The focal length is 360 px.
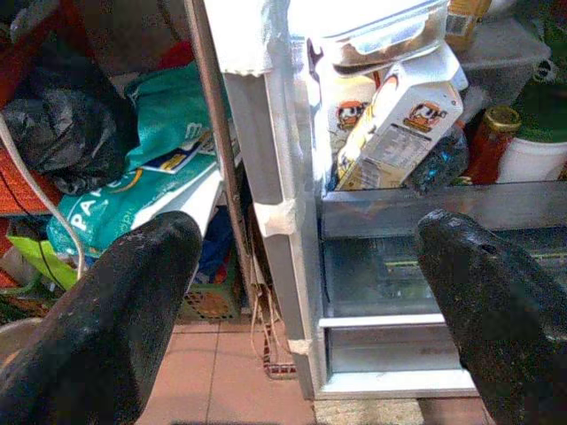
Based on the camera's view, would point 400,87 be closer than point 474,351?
No

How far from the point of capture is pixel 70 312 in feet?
0.187

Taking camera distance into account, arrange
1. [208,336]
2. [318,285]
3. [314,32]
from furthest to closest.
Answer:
[208,336] → [318,285] → [314,32]

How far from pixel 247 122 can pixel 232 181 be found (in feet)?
0.959

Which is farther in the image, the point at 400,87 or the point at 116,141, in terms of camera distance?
the point at 116,141

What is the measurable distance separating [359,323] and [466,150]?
0.812 feet

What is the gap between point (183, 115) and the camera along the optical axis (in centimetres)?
52.8

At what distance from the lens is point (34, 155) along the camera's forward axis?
0.459 meters

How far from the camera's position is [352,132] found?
46.1cm

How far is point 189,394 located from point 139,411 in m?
0.824

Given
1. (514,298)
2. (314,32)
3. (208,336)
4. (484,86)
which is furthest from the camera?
(208,336)

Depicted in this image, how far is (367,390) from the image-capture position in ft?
2.119

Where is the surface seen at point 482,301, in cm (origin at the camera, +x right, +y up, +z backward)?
(3.9, -1.8, -7.0)

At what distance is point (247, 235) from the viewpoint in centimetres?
62.3

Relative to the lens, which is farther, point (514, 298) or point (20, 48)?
point (20, 48)

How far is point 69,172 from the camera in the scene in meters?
0.496

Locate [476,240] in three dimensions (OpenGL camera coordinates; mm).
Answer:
(42, -7, -78)

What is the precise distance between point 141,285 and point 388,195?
16.03 inches

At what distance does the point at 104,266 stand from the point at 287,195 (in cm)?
20.5

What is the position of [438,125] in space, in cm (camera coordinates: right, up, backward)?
(16.1, 9.0, -37.3)

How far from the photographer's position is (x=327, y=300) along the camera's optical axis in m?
0.485

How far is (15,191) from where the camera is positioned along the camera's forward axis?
490mm

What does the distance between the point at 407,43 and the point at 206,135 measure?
314mm
